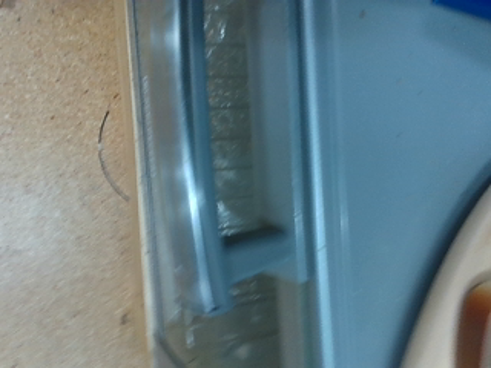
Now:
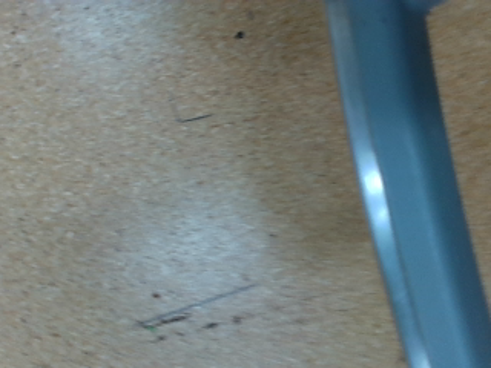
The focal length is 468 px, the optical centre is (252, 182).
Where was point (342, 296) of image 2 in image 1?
out of view
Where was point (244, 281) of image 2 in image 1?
out of view
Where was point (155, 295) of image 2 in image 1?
out of view
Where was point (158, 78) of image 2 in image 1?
out of view
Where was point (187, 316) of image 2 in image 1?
out of view
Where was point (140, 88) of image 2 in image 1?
out of view
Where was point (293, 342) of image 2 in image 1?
out of view
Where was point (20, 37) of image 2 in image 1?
out of view
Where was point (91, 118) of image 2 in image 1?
out of view
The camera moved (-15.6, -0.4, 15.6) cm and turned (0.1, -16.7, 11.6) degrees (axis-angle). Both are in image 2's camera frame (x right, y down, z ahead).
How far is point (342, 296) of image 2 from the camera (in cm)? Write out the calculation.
Same point in image 1: out of view, so can't triangulate
Estimated depth ≈ 23.3 cm
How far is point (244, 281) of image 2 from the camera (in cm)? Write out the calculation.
Same point in image 1: out of view, so can't triangulate
Estimated depth ≈ 22.8 cm
